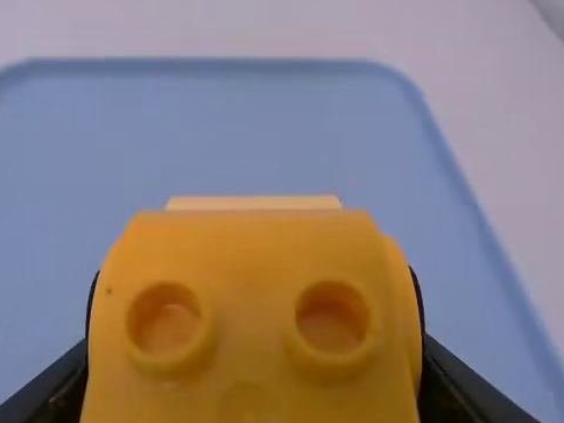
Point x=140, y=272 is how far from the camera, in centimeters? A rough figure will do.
7 centimeters
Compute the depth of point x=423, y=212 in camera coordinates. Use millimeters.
267 millimeters
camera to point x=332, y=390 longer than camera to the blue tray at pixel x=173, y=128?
no
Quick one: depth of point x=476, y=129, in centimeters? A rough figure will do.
32 centimeters
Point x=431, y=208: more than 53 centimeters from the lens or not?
no
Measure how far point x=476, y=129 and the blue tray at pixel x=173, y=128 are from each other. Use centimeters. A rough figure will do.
21 centimeters
